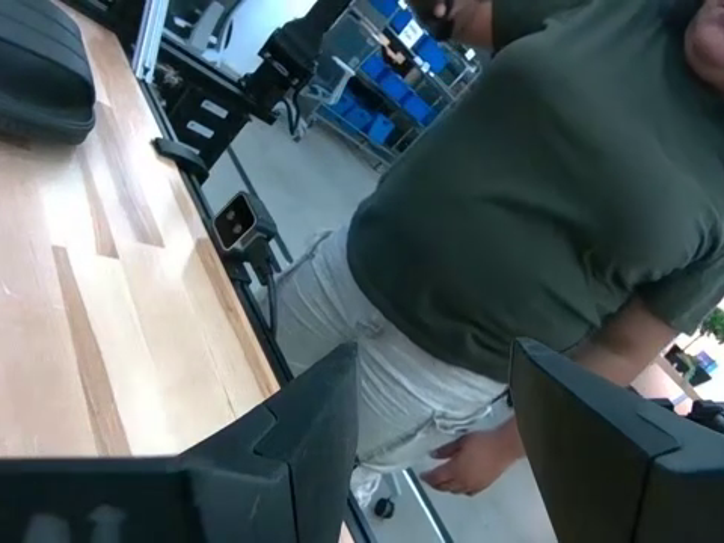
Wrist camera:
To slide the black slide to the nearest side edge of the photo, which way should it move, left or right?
left
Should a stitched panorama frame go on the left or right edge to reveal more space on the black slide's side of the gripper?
left
